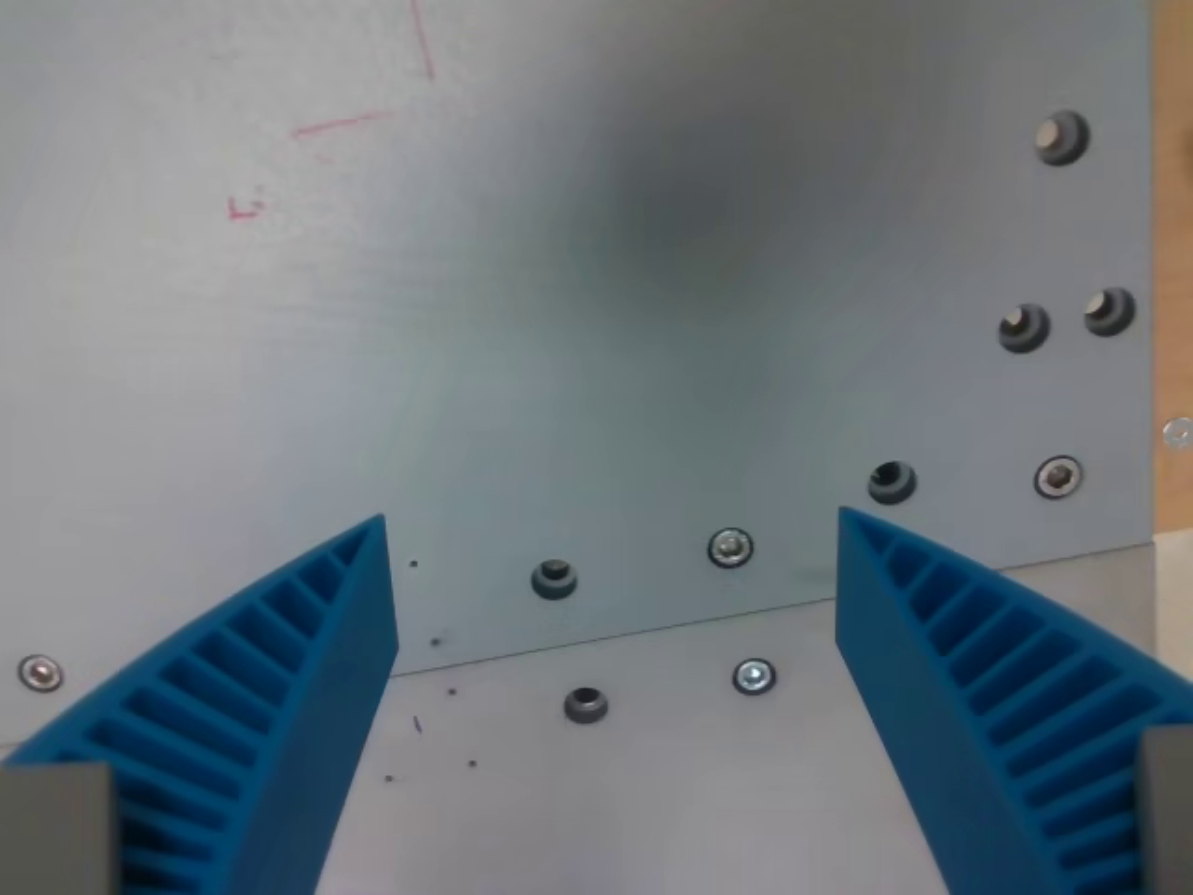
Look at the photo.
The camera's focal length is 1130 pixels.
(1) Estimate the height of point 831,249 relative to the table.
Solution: Relative to the table, the height of point 831,249 is 0 mm.
